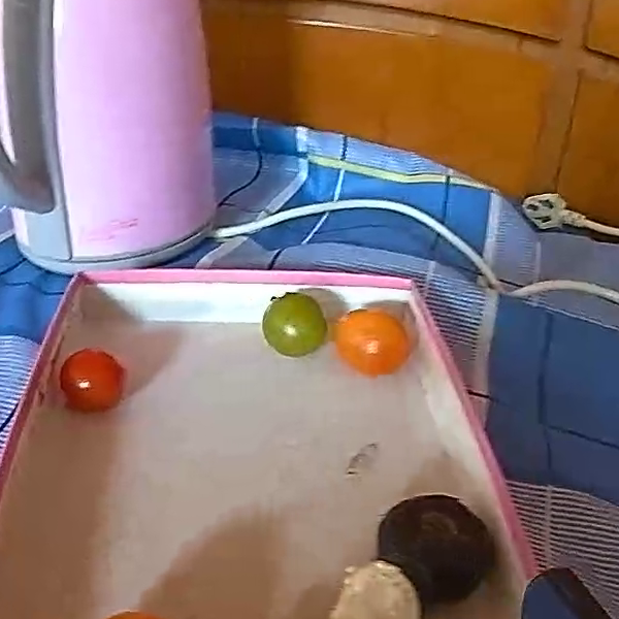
Question: Compared with the pink kettle, which side is the green fruit seen at (x=295, y=322) on in the image, left or right?
Answer: right

Question: Keeping the green fruit seen at (x=295, y=322) where it is, which way must the red tomato seen at (x=92, y=380) be moved to reach it, right or left?
Answer: right

Question: I need the pink-rimmed tray seen at (x=229, y=428) at the red tomato seen at (x=92, y=380). Do I move it left or right in the picture?
Answer: left

Question: In this photo, would you say the pink kettle is down or up from the red tomato seen at (x=92, y=380)?
Answer: up

Question: Does the red tomato seen at (x=92, y=380) measure narrower than 2 centimetres?
Answer: no

Question: Is the green fruit seen at (x=295, y=322) narrow enough to fit between gripper fingers opened all the way to 8.2 centimetres?
Answer: yes

Question: Picture-wise, does getting the green fruit seen at (x=295, y=322) to the pink kettle require moving it down or up?
Answer: up

